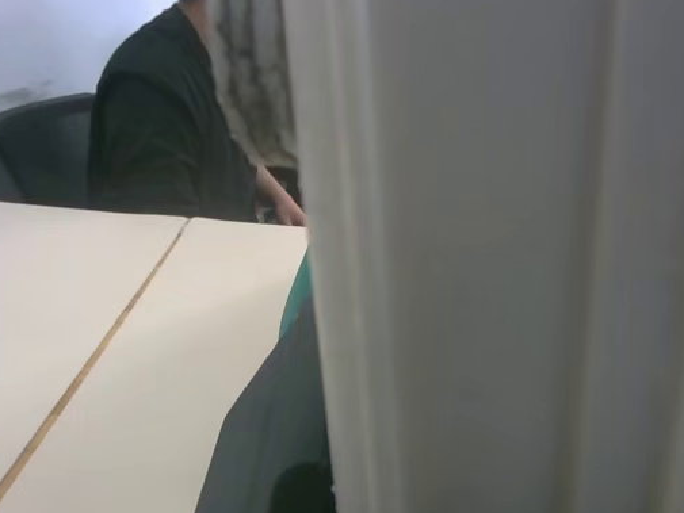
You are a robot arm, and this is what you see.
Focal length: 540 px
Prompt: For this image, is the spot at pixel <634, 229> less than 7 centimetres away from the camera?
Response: Yes.

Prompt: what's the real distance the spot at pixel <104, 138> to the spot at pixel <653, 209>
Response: 89.1 centimetres.

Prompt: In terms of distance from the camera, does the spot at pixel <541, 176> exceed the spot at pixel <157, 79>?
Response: No.

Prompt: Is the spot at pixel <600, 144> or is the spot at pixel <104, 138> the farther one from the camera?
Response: The spot at pixel <104, 138>.

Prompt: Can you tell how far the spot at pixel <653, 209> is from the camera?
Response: 5.0 centimetres.

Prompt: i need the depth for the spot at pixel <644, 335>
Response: 5.4 centimetres.

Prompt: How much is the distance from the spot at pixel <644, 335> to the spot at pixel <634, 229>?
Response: 1.2 centimetres.

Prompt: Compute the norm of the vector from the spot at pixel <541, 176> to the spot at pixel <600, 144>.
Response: 0.6 centimetres.

